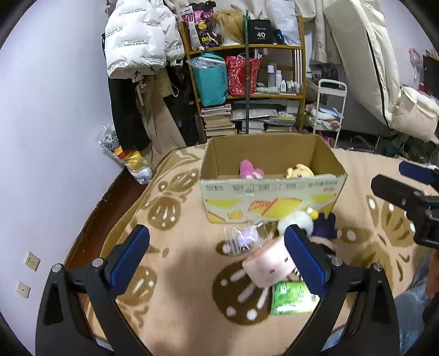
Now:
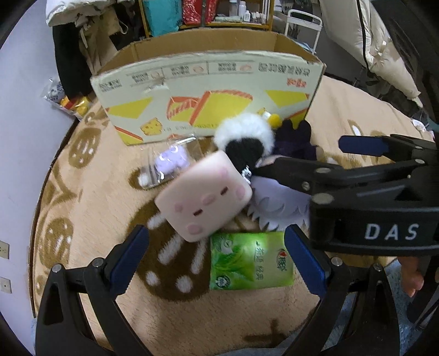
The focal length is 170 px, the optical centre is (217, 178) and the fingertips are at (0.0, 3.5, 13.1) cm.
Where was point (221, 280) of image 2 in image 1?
[279, 308]
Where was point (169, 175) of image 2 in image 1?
[247, 247]
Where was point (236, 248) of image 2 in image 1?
[288, 290]
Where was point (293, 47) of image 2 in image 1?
[327, 151]
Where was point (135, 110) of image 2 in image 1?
[227, 204]
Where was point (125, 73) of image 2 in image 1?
[229, 184]
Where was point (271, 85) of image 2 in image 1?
[314, 193]
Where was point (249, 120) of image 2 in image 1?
[300, 217]
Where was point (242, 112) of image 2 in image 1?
[295, 209]
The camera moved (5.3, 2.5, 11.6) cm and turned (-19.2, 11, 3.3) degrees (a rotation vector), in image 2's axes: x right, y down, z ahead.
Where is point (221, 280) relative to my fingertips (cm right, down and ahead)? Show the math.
In image 1: (279, 308)
Lens distortion: too large to triangulate
Depth by eye ≈ 12.3 cm
Right of the camera ≈ 0.3 cm
Down from the camera ≈ 8.6 cm
From the fingertips = (right, down, depth) - fingertips = (0.3, 8.6, 12.3) - (0.0, 3.5, 13.1) = (0.3, 5.1, -0.8) cm
Between the fingers? no
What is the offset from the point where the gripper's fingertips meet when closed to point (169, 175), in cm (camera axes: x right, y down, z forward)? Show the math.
In image 1: (247, 247)
Lens distortion: too large to triangulate
Depth by eye ≈ 18.5 cm
Right of the camera = (x - centre x) * depth / focal length = (169 - 217) * 18.5 / 170 = -5.2 cm
Down from the camera = (y - centre y) * depth / focal length = (175 - 178) * 18.5 / 170 = -0.3 cm
From the fingertips = (right, down, depth) - fingertips = (-5.2, -0.3, 18.5) - (0.0, 3.5, 13.1) = (-5.2, -3.8, 5.4) cm
Between the fingers? no
